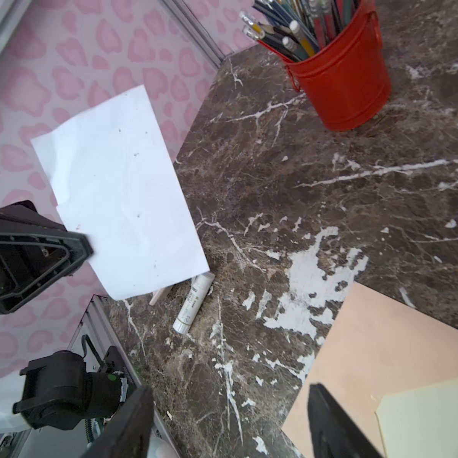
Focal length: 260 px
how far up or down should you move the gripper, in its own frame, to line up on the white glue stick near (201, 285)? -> 163 mm down
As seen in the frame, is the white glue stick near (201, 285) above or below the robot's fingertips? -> above
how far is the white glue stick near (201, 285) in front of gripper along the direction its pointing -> 257 mm
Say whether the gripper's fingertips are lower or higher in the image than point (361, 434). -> higher
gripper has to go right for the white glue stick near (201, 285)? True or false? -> false
